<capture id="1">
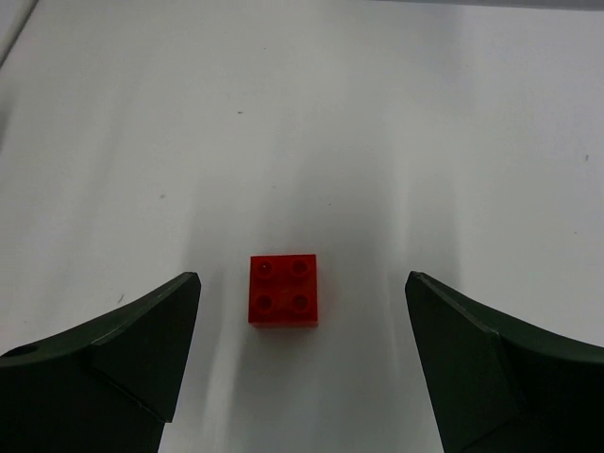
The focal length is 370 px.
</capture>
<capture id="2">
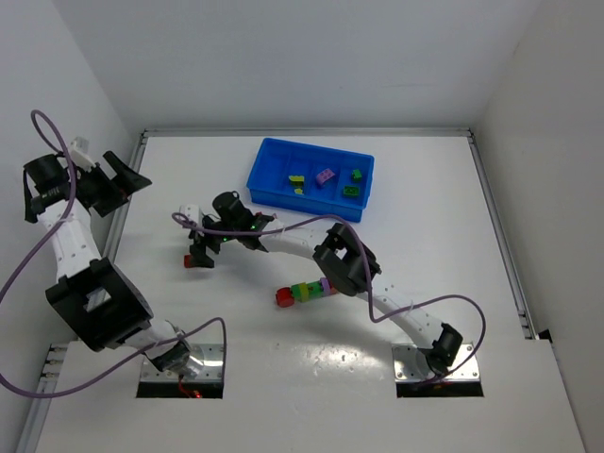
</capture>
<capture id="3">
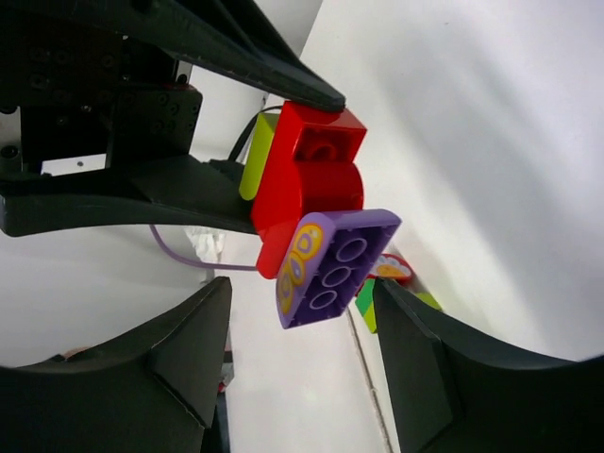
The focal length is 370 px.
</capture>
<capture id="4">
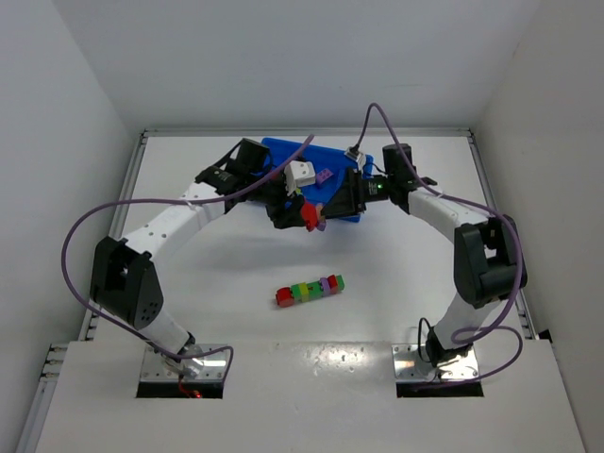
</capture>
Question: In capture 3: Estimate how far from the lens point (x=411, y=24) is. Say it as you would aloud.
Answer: Forty-one centimetres.

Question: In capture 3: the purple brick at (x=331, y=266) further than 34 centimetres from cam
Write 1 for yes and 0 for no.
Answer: 0

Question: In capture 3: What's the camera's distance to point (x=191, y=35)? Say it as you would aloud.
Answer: Thirteen centimetres.

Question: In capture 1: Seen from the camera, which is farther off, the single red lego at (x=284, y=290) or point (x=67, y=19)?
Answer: Point (x=67, y=19).

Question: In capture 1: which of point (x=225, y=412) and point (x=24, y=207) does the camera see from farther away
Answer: Point (x=24, y=207).

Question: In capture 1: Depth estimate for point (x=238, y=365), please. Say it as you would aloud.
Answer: Seventeen centimetres.

